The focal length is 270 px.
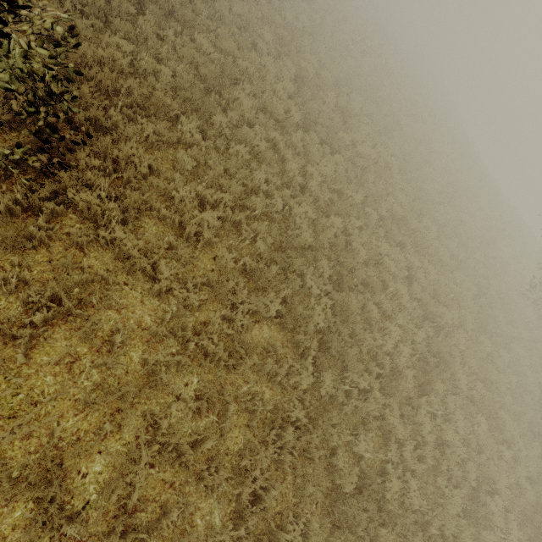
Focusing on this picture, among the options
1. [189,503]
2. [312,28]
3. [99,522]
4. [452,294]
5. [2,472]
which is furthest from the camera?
[312,28]

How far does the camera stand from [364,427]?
18.0 feet

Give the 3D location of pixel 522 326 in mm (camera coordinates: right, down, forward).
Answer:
(12231, 2693, 13156)

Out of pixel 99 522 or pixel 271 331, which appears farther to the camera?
pixel 271 331

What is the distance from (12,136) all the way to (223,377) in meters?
4.98

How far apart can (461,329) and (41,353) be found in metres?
11.4

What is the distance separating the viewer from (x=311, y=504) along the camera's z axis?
434cm

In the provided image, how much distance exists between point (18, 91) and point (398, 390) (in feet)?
26.8

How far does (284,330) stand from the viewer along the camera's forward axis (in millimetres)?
5516

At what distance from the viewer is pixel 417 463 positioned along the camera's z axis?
5.61 metres

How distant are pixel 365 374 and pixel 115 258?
5356 millimetres

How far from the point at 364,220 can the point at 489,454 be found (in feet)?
23.8

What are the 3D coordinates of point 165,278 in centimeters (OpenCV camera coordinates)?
(-173, 12, 445)

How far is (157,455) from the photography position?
3.34 meters

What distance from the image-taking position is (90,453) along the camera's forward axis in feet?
10.4

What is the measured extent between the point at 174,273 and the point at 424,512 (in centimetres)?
657

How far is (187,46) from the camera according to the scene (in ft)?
23.6

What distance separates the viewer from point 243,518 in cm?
358

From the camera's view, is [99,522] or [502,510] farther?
[502,510]

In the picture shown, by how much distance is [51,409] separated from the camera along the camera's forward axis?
315cm

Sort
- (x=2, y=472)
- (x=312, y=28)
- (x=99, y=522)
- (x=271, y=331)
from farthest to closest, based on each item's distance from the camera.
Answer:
(x=312, y=28), (x=271, y=331), (x=99, y=522), (x=2, y=472)

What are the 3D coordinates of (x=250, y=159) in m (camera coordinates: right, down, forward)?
(-0.56, -2.99, 7.29)

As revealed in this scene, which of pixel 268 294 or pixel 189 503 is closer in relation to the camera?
pixel 189 503
